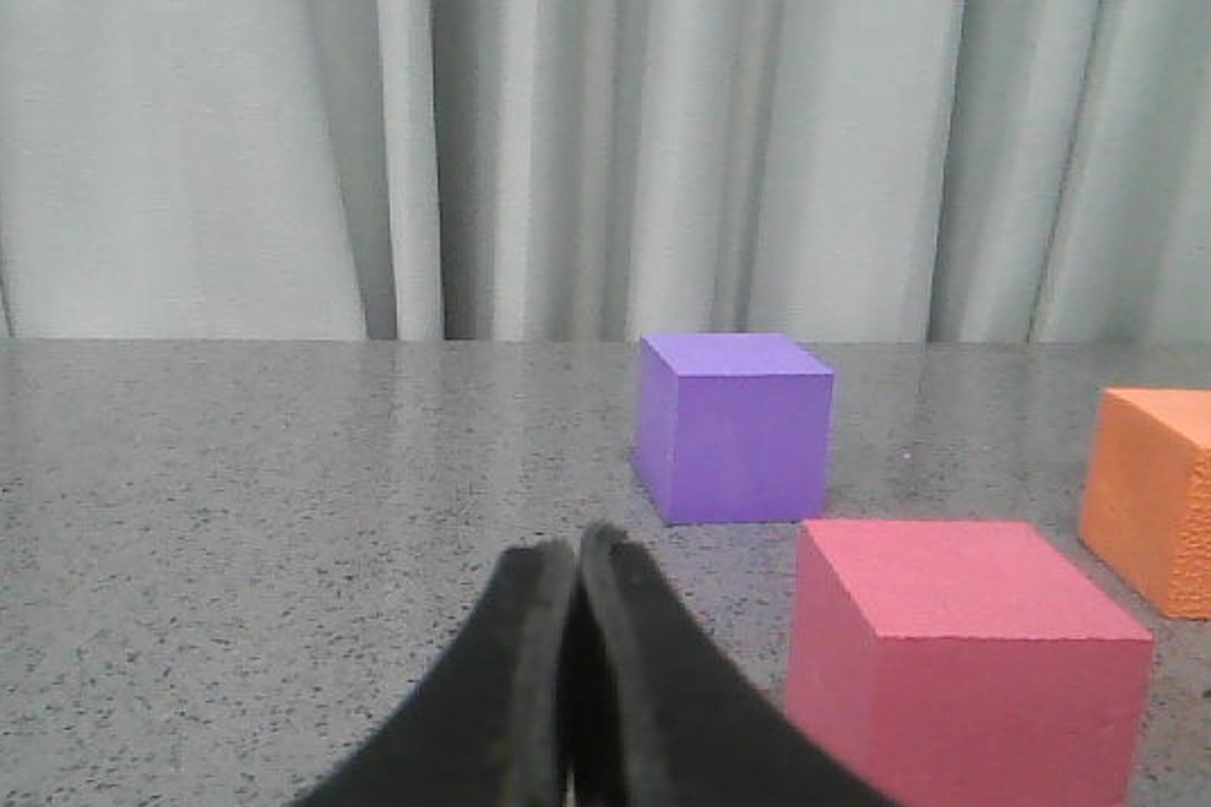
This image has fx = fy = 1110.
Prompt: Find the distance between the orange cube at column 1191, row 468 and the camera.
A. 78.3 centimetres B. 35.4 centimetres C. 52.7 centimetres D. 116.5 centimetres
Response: B

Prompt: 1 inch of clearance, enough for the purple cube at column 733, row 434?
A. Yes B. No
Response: B

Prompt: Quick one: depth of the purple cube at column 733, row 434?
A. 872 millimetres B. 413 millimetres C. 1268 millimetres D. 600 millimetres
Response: B

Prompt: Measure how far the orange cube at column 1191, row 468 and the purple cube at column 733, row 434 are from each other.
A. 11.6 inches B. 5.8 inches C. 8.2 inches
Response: B

